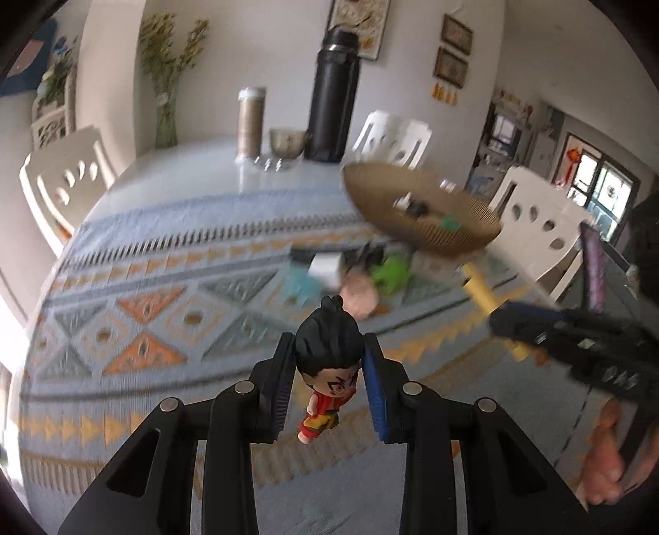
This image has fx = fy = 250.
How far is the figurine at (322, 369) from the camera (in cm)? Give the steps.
Physical size ≈ 2.6 cm
Opposite edges: (298, 370), (359, 368)
Size in pixels = √((359 - 298)² + (370 - 368)²) = 61 px
Depth = focal length · physical size / size in pixels = 250 · 2.6 / 61 = 10.7 cm
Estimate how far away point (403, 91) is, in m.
0.964
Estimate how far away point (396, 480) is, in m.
0.123
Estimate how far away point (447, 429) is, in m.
0.055
